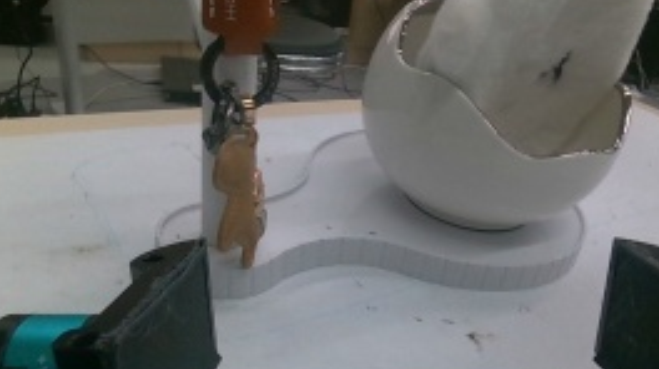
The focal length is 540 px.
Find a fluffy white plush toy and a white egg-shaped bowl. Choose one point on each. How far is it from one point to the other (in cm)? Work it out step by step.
Fluffy white plush toy: at (537, 26), depth ≈ 22.5 cm
White egg-shaped bowl: at (485, 185), depth ≈ 24.7 cm
Difference in the image plane ≈ 6.6 cm
Depth difference = 24.7 - 22.5 = 2.2 cm
Total distance = √(difference in the image plane² + depth difference²) = √(6.6² + 2.2²) = 7.0 cm
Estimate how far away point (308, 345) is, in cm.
21.6
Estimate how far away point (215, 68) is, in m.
0.198
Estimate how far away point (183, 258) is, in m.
0.095
